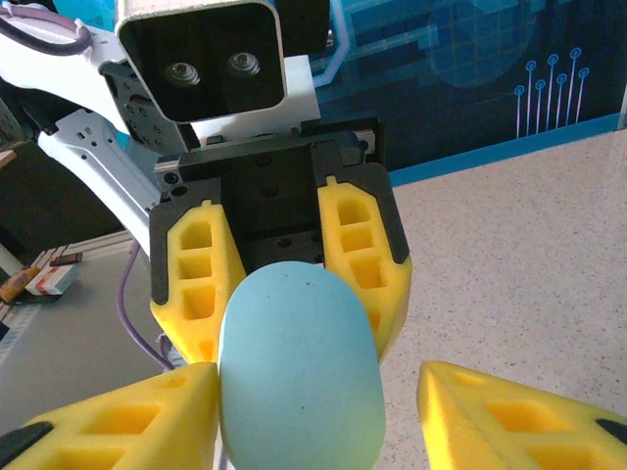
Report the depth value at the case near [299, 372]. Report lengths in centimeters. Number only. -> 8.4
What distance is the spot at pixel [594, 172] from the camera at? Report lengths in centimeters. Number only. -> 60.5
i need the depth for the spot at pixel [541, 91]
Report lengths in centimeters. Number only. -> 70.0
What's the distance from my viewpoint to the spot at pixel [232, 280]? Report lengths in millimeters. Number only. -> 126
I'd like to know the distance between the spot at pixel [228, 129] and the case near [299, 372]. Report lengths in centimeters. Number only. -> 11.0
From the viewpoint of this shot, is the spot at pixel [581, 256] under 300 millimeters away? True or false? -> false
